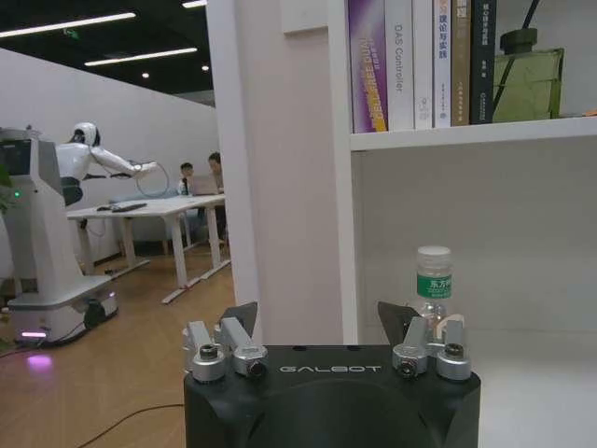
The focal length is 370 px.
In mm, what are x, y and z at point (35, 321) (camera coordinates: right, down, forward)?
(-1628, 568, 2243)

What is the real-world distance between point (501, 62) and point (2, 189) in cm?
237.8

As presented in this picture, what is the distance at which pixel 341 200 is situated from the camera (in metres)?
0.422

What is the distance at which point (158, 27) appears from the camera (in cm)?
573.1

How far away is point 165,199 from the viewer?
3.855 meters

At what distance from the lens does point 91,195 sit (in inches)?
152.28

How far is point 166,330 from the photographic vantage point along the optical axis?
2432 millimetres

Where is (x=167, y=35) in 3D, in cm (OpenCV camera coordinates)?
(-209.1, -304.9, 574.5)

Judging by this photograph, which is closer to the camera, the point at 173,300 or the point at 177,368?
the point at 177,368

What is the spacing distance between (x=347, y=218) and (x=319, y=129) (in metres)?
0.287

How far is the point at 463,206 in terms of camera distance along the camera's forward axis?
62.3 centimetres

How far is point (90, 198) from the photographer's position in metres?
3.851

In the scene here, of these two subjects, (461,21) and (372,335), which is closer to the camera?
(461,21)

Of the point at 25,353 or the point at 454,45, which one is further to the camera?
the point at 25,353

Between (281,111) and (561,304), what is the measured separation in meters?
0.590

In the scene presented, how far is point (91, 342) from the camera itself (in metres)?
2.335

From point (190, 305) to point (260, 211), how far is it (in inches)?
92.48

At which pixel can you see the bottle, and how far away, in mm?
(434, 290), 440 mm
